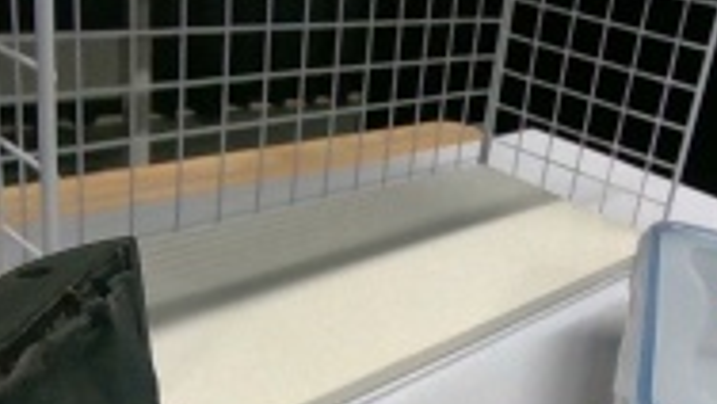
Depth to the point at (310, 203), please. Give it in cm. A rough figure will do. around 51 centimeters
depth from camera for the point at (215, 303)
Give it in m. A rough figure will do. around 0.39 meters
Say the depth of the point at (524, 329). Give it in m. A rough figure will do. around 0.42 meters
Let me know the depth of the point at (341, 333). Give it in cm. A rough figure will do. around 38 centimeters
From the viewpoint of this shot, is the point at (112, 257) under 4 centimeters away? nope
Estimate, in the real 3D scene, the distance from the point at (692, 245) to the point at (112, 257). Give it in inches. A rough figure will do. around 13 inches
